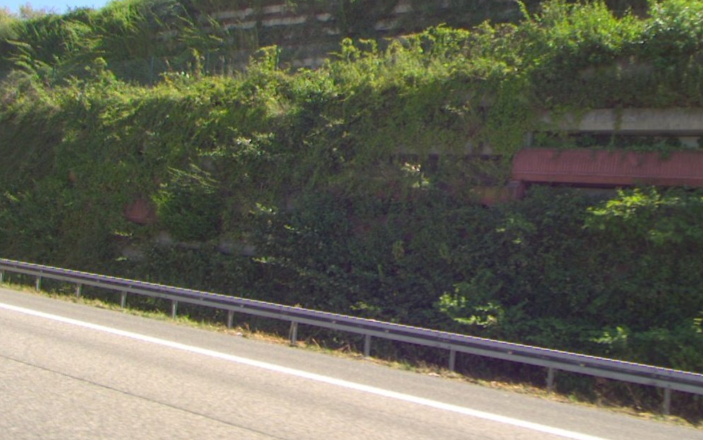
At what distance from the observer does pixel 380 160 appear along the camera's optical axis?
1974cm

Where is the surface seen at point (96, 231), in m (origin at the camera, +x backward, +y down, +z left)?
(-24.46, 0.41, 8.65)

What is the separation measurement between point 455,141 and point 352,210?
3365mm

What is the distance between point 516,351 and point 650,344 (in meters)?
2.77

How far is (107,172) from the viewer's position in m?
25.5

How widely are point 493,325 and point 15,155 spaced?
873 inches

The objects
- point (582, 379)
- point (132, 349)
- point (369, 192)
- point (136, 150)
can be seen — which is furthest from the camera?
point (136, 150)

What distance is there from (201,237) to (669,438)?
1580 cm

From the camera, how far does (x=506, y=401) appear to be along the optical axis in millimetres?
10730

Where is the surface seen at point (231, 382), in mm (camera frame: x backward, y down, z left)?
(-9362, 2099, 1596)

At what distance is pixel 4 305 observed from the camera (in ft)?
52.1

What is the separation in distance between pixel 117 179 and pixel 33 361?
55.3ft

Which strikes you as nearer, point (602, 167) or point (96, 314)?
point (602, 167)

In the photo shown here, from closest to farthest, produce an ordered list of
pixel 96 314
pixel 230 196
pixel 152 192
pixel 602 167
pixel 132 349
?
pixel 132 349
pixel 602 167
pixel 96 314
pixel 230 196
pixel 152 192

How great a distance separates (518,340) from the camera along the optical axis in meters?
14.4

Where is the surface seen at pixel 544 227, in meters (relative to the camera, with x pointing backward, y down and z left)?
(-15.78, 0.16, -4.38)

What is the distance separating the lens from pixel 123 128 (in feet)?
84.6

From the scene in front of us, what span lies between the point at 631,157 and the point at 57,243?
18622 mm

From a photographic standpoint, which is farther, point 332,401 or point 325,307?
point 325,307

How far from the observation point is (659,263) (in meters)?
14.0

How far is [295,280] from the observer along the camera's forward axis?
63.4 ft

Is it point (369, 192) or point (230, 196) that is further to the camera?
point (230, 196)

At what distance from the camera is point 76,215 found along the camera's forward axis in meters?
25.5
